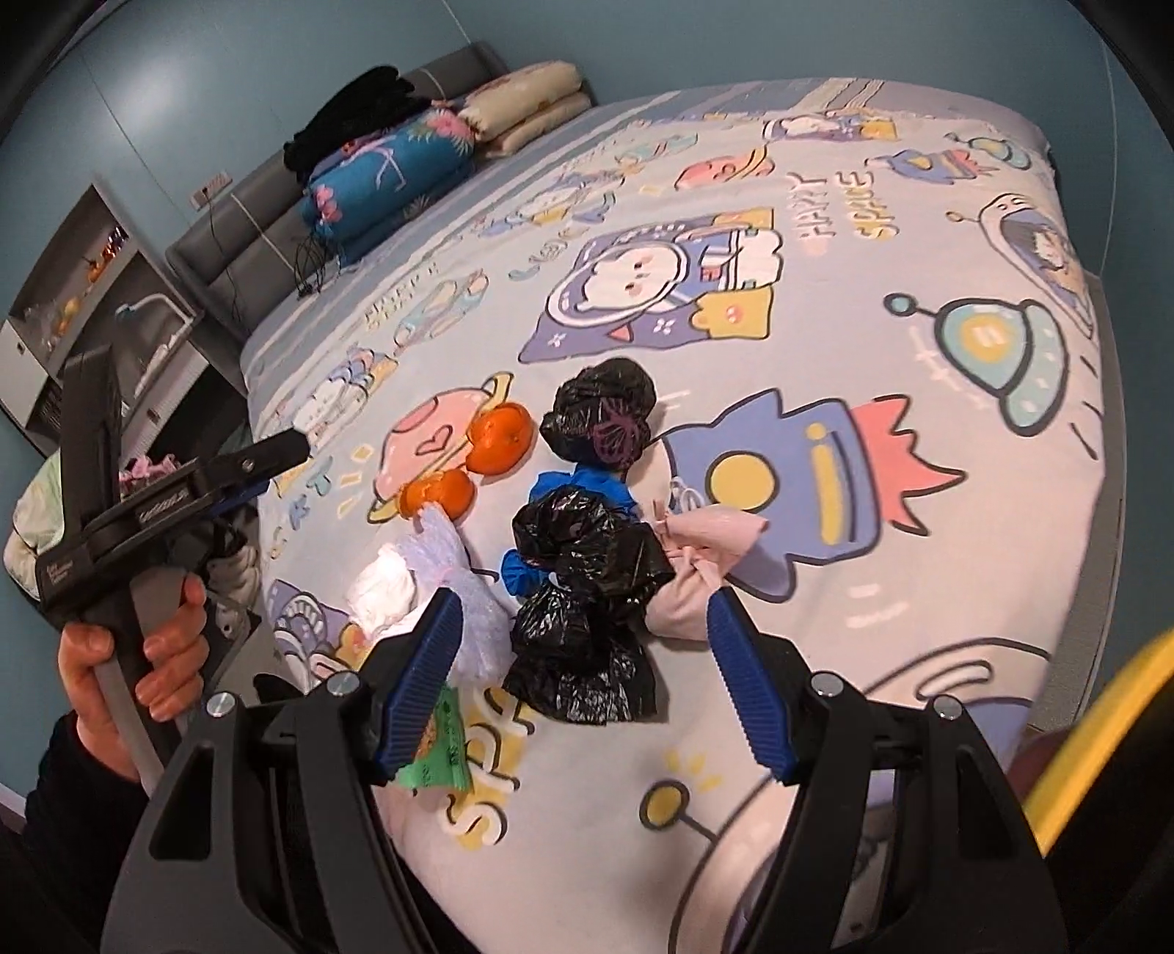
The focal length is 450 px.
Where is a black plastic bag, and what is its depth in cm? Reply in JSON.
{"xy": [596, 425], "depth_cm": 27.3}
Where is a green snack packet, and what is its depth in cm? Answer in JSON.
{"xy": [438, 763], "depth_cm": 20.0}
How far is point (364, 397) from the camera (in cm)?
55.6
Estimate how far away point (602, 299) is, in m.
0.446
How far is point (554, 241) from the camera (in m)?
0.594
